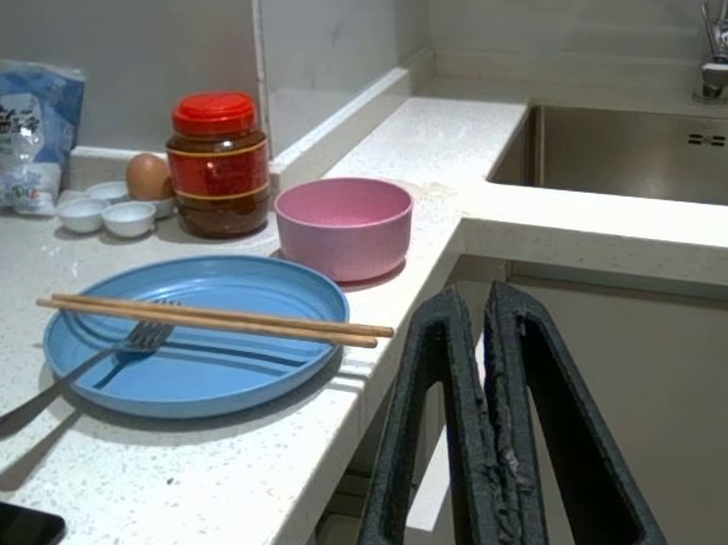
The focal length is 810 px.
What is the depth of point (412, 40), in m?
1.196
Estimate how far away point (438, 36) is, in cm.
128.9
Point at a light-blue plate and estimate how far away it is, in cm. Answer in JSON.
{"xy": [213, 375], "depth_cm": 53.1}
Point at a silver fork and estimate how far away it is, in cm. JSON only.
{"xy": [146, 337], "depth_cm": 56.0}
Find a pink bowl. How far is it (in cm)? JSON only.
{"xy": [351, 244], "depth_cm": 63.1}
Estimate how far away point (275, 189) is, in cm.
78.3
